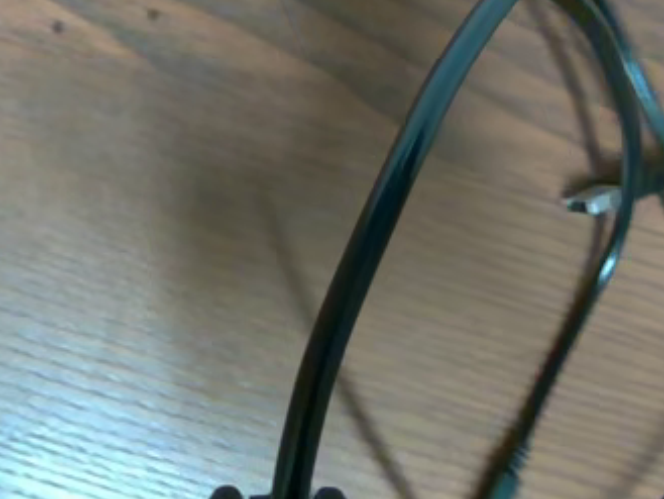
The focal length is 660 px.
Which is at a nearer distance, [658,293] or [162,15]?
[162,15]

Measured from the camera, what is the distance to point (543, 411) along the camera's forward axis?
0.20 m

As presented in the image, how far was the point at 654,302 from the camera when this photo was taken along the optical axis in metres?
0.21

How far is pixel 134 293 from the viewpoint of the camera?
0.18 metres

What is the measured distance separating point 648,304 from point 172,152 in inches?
5.99

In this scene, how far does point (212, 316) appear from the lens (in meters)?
0.18

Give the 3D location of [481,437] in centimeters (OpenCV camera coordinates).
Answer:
(4.4, 5.7, 19.7)

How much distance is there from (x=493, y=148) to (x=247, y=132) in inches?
2.90

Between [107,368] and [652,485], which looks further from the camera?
[652,485]

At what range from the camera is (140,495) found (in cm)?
17.5

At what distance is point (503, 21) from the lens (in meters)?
0.20

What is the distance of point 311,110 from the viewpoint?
0.19 meters

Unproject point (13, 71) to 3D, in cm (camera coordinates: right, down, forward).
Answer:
(-8.6, -4.8, 17.4)

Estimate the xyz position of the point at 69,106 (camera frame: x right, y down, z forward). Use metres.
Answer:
(-0.072, -0.039, 0.177)

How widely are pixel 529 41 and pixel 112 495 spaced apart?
0.18 metres

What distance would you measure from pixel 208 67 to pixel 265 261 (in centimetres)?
5.7

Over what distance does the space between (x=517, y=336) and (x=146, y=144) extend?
0.12 metres

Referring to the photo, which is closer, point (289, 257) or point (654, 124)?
point (289, 257)

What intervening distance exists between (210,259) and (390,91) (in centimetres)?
7.1

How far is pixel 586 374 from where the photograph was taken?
0.673 feet

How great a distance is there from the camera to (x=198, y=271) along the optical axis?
182 millimetres
